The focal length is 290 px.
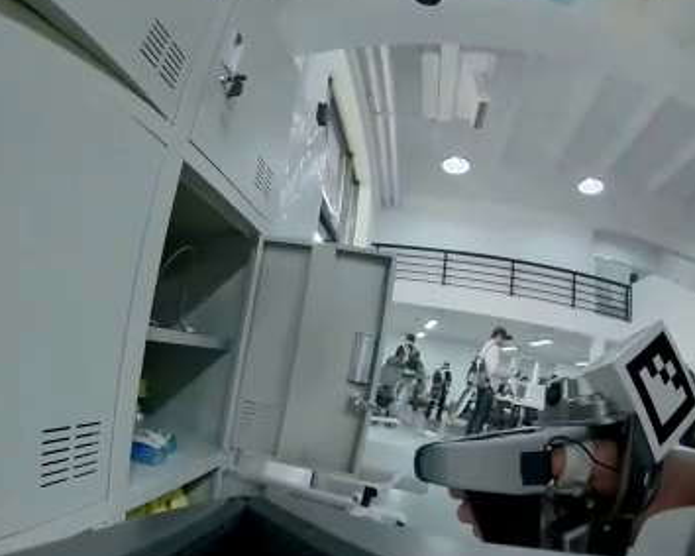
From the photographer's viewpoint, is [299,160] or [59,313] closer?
[59,313]

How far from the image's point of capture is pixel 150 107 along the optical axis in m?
0.273

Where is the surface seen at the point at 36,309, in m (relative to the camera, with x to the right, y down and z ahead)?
(-0.234, 0.008, 0.147)

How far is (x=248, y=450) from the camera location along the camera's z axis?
0.465m

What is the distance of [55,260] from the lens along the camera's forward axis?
0.552ft

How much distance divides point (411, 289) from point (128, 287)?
687.0 cm

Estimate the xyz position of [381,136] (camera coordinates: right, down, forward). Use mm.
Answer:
(744, -2704, 5958)

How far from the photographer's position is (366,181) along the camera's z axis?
6955mm

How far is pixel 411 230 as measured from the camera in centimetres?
722.4

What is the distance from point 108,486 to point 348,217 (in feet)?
21.642

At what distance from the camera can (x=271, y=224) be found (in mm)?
612

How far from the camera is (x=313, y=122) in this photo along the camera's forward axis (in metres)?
1.028

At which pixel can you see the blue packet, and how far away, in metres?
(156, 444), 0.330 metres

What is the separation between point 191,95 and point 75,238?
25.7cm

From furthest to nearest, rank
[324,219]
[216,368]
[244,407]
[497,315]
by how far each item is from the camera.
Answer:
[497,315] → [324,219] → [216,368] → [244,407]

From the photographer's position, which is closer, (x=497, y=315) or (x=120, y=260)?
(x=120, y=260)

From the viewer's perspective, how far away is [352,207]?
6.880 meters

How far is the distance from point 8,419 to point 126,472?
0.171 m
